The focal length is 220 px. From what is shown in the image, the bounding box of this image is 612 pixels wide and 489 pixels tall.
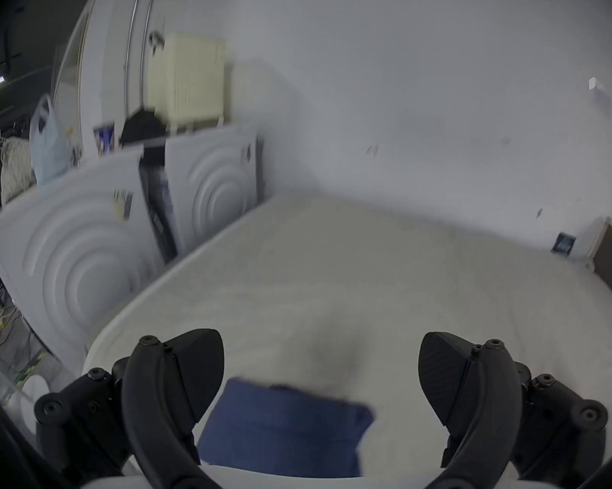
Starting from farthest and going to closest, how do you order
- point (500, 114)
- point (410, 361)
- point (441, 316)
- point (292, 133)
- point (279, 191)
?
point (279, 191)
point (292, 133)
point (500, 114)
point (441, 316)
point (410, 361)

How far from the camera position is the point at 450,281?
551 mm

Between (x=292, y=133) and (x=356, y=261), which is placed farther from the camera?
(x=292, y=133)

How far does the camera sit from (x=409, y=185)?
958 millimetres

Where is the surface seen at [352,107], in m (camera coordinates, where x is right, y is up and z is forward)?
(0.213, 0.649, 0.879)

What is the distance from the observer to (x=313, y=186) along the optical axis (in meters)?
1.191

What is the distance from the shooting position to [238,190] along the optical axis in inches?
41.02

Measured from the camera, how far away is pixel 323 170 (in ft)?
3.651

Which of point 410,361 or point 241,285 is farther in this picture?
point 241,285

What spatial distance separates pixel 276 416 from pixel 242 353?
0.145 metres

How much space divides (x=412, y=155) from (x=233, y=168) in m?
0.849

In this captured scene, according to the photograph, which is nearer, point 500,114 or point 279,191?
point 500,114

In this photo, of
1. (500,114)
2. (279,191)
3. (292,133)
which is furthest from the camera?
(279,191)

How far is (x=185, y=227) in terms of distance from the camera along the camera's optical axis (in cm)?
78.4

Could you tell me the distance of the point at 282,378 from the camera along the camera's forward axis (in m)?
0.351

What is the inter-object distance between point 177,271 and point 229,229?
0.259m

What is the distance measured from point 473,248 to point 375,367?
0.673 m

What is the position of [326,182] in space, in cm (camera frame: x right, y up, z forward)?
(10.9, 33.5, 114.5)

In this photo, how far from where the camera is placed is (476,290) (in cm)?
50.9

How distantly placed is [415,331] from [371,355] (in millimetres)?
122

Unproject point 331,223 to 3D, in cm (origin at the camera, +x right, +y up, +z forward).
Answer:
(9.7, 7.9, 81.7)

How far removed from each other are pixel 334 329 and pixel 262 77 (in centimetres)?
125.9

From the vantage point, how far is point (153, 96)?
73.5cm
